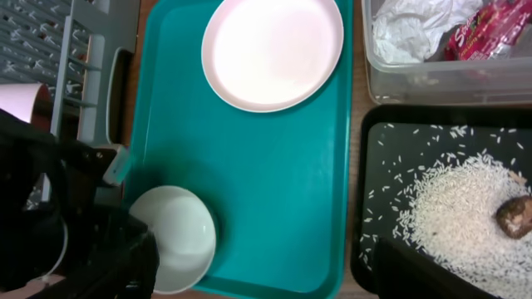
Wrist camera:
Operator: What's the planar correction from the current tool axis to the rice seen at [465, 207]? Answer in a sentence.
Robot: The alignment correction needed for the rice seen at [465, 207] in the gripper frame is 0.206 metres to the right and 0.097 metres down.
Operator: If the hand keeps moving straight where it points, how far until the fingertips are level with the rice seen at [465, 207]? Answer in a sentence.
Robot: The forward distance from the fingertips along the gripper's axis to the rice seen at [465, 207] is 0.153 metres.
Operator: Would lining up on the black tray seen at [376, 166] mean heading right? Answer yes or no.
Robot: yes
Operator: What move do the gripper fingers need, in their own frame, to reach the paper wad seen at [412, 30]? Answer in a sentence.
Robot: To bring the fingertips to the paper wad seen at [412, 30], the gripper must move 0.150 metres to the right, 0.068 metres up and 0.226 metres forward.
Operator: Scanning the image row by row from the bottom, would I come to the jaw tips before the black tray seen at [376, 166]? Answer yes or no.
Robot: Yes.
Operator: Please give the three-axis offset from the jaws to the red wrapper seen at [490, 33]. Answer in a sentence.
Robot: Using the gripper's own axes, the move from the fingertips to the red wrapper seen at [490, 33] is 0.231 metres to the right, 0.064 metres up and 0.228 metres forward.
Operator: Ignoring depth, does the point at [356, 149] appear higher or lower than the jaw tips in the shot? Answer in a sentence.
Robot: The point at [356, 149] is higher in the shot.
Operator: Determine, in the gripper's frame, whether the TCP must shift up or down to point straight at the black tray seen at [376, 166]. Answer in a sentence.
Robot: For pointing at the black tray seen at [376, 166], the required vertical shift in the end effector's frame is down.
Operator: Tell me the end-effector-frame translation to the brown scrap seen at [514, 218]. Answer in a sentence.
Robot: Measured from the fingertips in the end effector's frame, the brown scrap seen at [514, 218] lies 0.230 metres to the right, 0.089 metres down and 0.127 metres forward.
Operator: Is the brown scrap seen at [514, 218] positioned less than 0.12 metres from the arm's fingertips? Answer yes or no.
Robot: no
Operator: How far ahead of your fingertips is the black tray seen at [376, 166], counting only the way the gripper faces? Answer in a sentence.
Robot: Along the gripper's pointing direction, the black tray seen at [376, 166] lies ahead of the fingertips by 0.197 metres.
